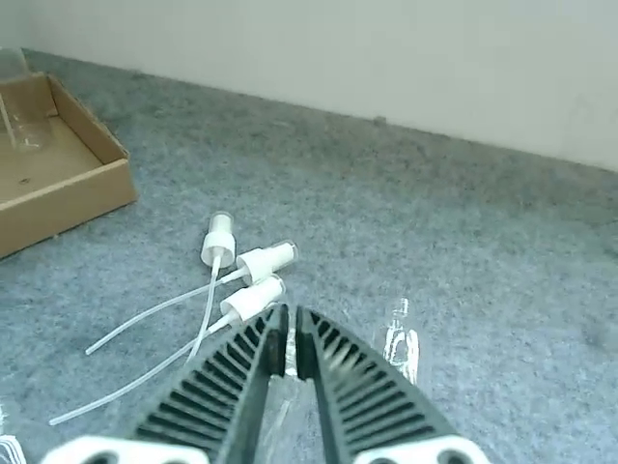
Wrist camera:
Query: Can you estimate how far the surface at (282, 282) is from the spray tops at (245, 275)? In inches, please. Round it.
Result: 1 inch
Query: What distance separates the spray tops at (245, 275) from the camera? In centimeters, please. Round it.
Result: 30 centimeters
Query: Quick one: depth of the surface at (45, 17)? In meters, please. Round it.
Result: 0.45 meters
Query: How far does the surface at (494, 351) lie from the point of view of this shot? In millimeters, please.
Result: 296 millimeters
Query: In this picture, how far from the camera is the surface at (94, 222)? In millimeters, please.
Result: 324 millimeters
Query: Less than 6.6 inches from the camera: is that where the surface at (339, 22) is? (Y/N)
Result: N
